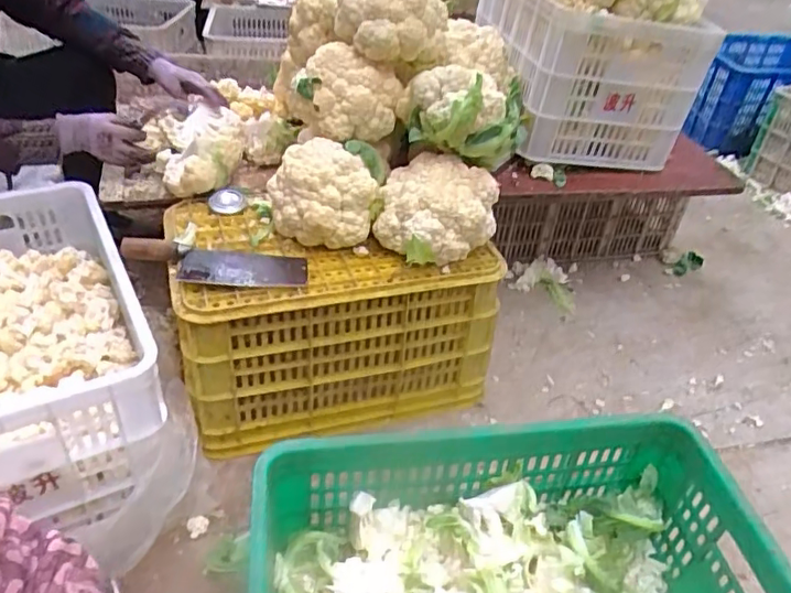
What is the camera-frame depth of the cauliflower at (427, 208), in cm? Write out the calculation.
Opposite edges: (372, 224), (496, 224)
Real size across the view ≈ 19.6 cm
Size in pixels = 496 − 372 = 124 px
Focal length ≈ 630 px
Distance from the camera = focal length × real size ÷ size in pixels = 630 × 19.6 ÷ 124 = 99.6 cm
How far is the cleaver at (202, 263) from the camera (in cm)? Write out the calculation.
Opposite edges: (121, 254), (308, 278)
Real size across the view ≈ 27.5 cm
Size in pixels = √((308 − 121)² + (278 − 254)²) = 189 px
Distance from the camera = focal length × real size ÷ size in pixels = 630 × 27.5 ÷ 189 = 91.7 cm
